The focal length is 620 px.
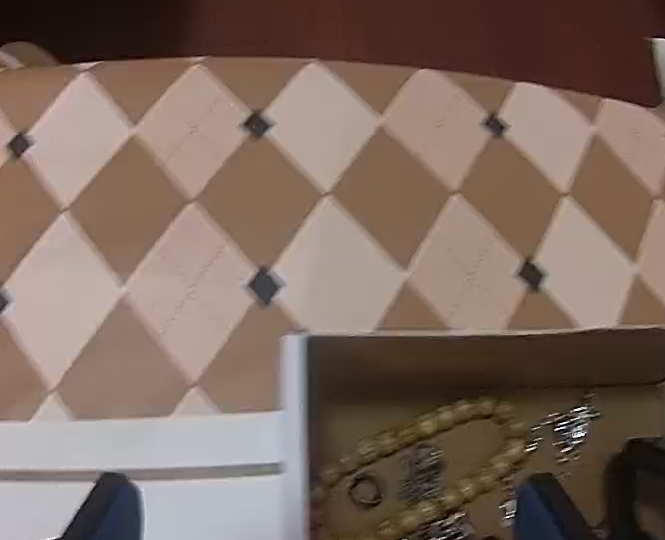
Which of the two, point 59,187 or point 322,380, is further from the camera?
point 59,187

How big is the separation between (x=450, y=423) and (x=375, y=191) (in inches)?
4.38

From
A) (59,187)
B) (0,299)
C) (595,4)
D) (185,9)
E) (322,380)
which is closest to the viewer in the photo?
(322,380)

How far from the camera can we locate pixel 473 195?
28.7 centimetres

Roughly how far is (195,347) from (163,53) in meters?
0.779

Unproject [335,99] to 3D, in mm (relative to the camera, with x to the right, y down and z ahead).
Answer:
(2, -86, 301)

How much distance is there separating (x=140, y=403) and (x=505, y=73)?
893mm

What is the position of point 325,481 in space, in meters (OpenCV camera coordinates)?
(-0.002, 0.079, 0.219)

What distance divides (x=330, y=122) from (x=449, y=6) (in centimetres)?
83.7

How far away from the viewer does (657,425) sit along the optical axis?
24.7 cm

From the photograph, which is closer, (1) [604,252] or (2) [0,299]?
(2) [0,299]

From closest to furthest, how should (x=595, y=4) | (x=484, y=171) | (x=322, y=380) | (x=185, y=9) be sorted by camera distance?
(x=322, y=380) < (x=484, y=171) < (x=185, y=9) < (x=595, y=4)

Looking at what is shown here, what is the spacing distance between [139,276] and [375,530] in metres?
0.143

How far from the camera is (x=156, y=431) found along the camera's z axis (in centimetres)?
22.8

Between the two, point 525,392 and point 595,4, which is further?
point 595,4

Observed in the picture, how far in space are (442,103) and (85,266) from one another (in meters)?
0.193

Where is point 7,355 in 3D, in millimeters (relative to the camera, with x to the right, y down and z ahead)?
(-139, 34, 233)

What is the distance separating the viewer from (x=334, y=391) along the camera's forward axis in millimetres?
229

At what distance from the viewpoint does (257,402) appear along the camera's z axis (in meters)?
0.238

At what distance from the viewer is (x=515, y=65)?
964 mm

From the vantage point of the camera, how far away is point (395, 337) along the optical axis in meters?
0.180

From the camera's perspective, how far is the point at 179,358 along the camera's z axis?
0.793 ft

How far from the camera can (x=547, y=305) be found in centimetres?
26.8
